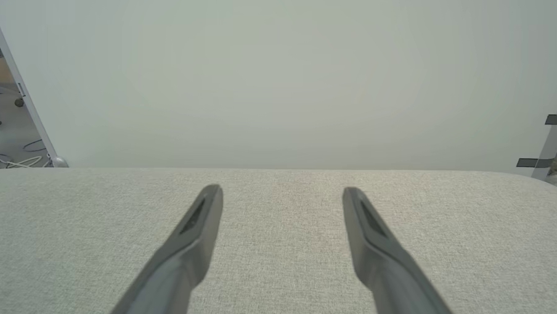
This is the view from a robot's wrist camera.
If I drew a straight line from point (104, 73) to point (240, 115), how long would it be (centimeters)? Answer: 32.8 cm
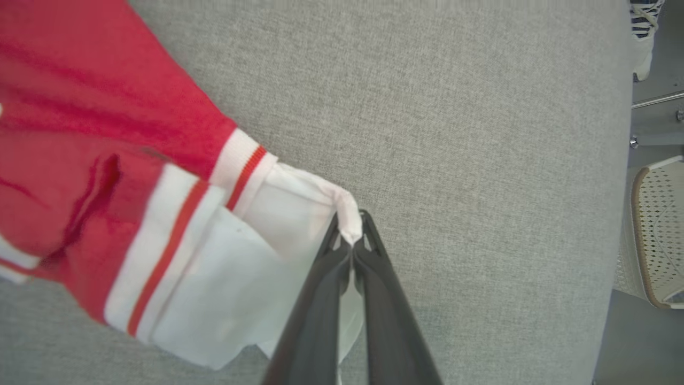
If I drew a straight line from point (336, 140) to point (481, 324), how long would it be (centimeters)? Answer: 13.6 cm
